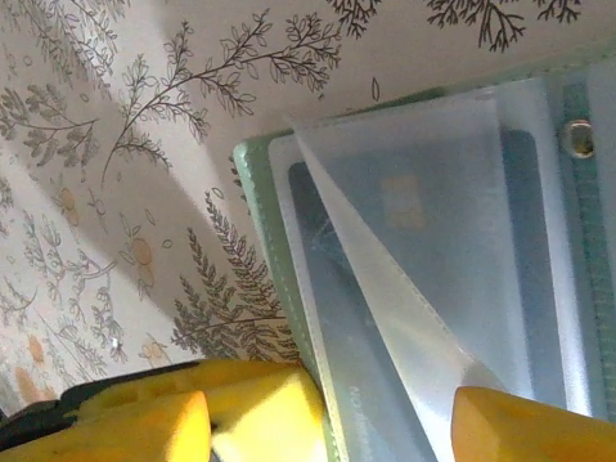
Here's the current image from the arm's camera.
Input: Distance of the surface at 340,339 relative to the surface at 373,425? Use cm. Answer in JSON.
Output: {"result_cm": 2.3}
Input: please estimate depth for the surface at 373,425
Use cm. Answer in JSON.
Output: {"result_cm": 12.4}
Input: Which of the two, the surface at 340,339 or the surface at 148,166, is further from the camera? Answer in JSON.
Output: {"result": "surface at 148,166"}
